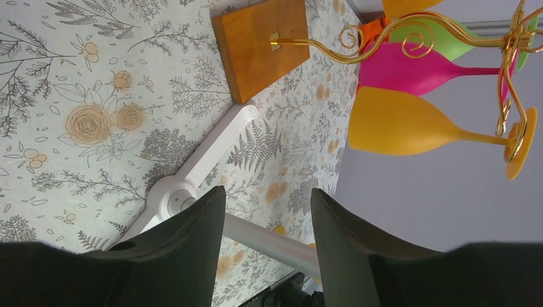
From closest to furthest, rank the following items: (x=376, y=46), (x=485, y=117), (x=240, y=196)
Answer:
(x=376, y=46)
(x=240, y=196)
(x=485, y=117)

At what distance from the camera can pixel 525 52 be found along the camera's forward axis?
0.291m

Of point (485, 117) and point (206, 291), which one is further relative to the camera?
point (485, 117)

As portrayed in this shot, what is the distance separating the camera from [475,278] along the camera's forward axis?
33mm

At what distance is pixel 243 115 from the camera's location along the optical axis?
41.5 cm

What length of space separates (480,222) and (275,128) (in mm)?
635

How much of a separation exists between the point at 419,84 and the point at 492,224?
0.600m

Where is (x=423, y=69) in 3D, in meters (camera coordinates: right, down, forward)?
(0.192, -0.111, 0.348)

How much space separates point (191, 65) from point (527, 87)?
82.0 centimetres

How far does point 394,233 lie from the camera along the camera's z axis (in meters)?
0.856

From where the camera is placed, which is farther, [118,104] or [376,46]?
[376,46]

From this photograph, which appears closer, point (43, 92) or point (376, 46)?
point (43, 92)

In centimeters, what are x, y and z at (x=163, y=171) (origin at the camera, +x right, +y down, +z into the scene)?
(-13.8, 1.8, 34.6)

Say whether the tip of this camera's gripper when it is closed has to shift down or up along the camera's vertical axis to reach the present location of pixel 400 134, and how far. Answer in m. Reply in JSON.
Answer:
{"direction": "up", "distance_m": 0.043}

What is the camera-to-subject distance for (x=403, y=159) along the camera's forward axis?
84.5 centimetres

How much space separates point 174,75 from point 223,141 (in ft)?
0.365

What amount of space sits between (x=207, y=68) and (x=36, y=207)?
0.240m

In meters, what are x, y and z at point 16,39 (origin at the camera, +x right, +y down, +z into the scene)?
(-0.200, -0.091, 0.212)

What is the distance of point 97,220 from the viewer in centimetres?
29.1

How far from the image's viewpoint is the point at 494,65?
721mm

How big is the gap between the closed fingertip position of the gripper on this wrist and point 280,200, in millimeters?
464

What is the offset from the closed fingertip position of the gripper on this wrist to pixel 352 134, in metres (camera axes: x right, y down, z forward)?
(0.098, -0.045, 0.184)

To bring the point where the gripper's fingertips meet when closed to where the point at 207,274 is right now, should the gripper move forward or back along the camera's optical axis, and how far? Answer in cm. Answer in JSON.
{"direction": "back", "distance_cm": 4.6}

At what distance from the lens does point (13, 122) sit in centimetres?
22.0

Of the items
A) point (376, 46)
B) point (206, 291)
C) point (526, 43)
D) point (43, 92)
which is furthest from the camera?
point (376, 46)

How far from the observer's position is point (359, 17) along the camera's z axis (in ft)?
2.486

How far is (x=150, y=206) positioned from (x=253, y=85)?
22.4 cm
